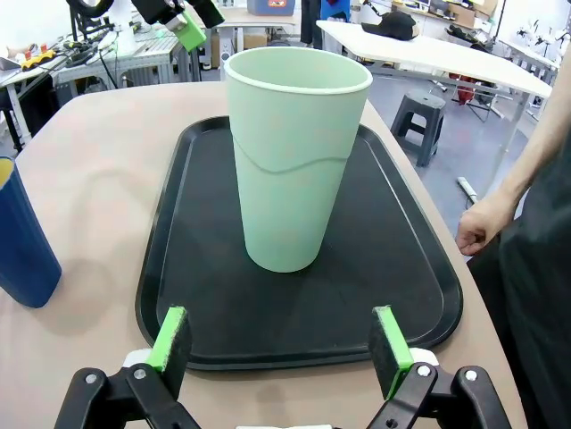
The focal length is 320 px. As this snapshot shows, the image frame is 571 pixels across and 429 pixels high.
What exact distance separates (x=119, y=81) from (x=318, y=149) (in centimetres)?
151.2

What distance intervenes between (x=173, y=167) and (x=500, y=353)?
1.229 ft

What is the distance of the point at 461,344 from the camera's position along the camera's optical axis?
0.730 ft

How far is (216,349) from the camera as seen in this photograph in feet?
0.69

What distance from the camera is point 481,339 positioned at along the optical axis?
22.5cm

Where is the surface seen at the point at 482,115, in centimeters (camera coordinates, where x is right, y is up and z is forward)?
(210.2, 115.2, 288.0)

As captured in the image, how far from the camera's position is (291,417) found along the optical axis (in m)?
0.18

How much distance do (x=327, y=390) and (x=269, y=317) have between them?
0.07m

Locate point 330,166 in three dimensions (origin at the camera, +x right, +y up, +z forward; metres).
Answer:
(0.026, 0.034, 0.191)

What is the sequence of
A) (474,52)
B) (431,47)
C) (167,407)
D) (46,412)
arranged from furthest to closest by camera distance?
1. (474,52)
2. (431,47)
3. (46,412)
4. (167,407)

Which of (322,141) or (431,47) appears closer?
(322,141)

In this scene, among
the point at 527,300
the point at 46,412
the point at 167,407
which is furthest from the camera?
the point at 527,300

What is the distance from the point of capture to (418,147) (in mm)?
2018

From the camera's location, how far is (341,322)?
0.23 metres

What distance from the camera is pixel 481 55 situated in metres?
1.22

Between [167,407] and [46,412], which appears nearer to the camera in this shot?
[167,407]

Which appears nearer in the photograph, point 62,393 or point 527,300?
point 62,393

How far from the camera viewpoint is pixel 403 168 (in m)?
0.40

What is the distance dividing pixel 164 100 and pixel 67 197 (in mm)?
270

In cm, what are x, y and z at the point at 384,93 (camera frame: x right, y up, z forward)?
(94.7, 126.0, 286.3)

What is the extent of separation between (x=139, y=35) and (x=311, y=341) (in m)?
1.90

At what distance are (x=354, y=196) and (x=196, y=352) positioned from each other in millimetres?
225

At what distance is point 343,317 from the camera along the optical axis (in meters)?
0.24
